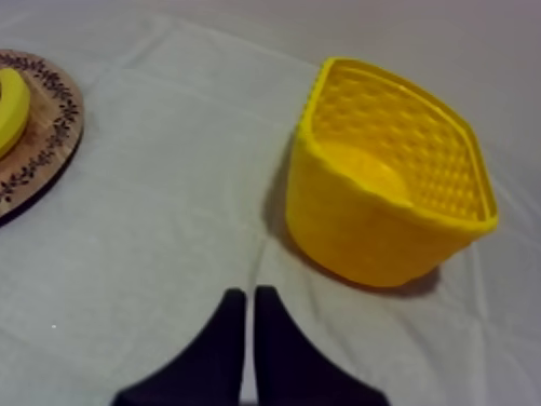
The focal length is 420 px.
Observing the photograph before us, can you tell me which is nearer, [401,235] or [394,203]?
[394,203]

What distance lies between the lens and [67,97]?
387 mm

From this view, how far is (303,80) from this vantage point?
0.574m

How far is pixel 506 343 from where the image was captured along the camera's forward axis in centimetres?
35.4

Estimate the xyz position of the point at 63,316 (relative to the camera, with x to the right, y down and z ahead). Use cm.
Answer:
(-13.9, 7.7, 25.0)

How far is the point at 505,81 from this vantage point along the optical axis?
582 millimetres

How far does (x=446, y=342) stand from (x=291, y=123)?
0.971ft

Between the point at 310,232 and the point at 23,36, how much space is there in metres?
0.459

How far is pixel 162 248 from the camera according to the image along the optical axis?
1.034 feet

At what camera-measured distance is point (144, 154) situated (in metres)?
0.379

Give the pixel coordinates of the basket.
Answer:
(384, 178)

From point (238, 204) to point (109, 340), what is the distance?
0.168m

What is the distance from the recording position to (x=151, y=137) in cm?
39.8

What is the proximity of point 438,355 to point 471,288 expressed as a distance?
102 millimetres

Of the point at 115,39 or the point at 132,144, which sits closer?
the point at 132,144

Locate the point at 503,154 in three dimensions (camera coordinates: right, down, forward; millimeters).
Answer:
(399, -82, 636)

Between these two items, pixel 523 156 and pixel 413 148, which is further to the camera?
pixel 523 156

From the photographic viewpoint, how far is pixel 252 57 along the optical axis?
0.576 m
